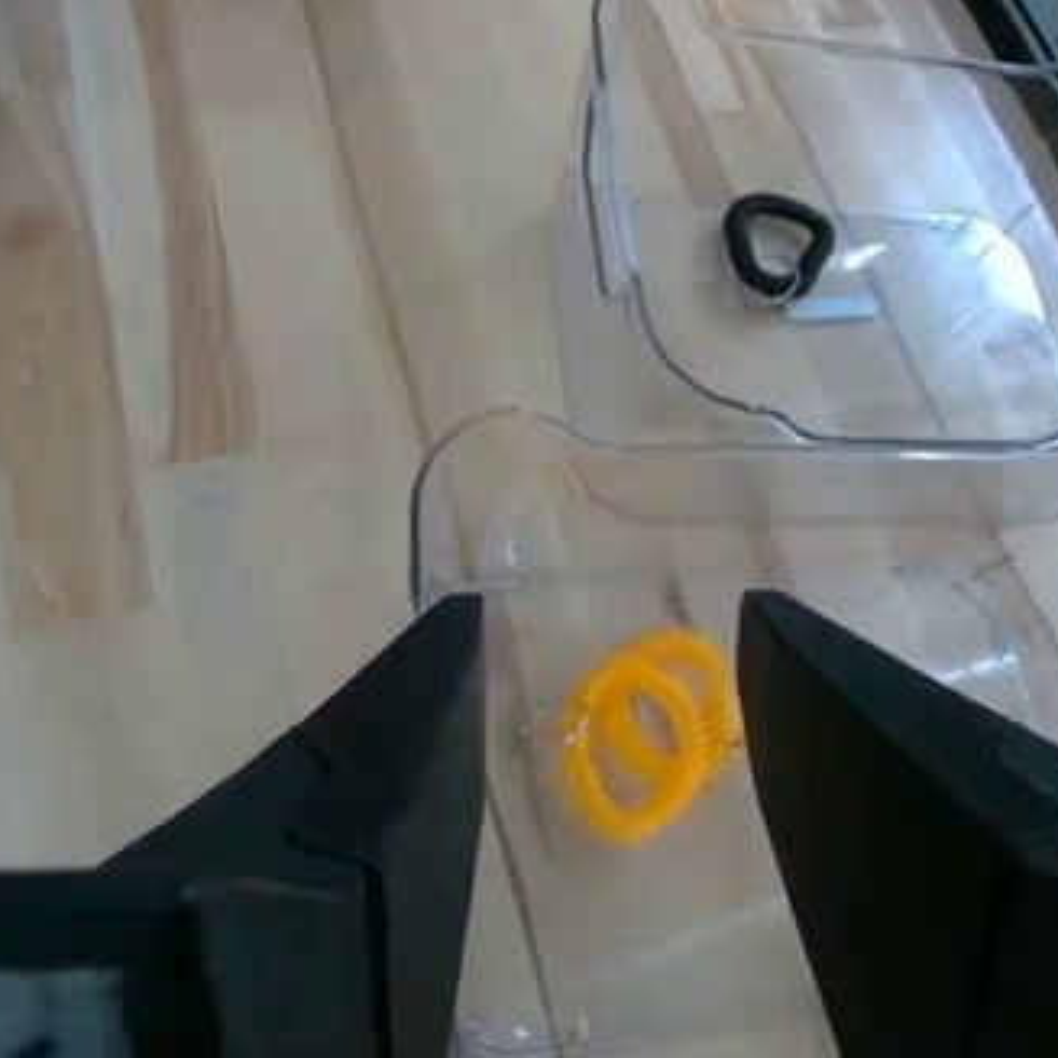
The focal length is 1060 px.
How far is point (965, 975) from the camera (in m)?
0.065
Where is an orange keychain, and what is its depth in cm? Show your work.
Position in the image: (642, 726)
Edge pixels: (592, 664), (697, 795)
Span in the image = √((697 − 592)² + (795 − 664)²) = 168 px
Actual span ≈ 5.3 cm
Distance from the camera = focal length × actual span / span in the image = 1060 × 5.3 / 168 = 33.4 cm
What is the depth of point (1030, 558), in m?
0.419
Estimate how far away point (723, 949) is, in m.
0.330
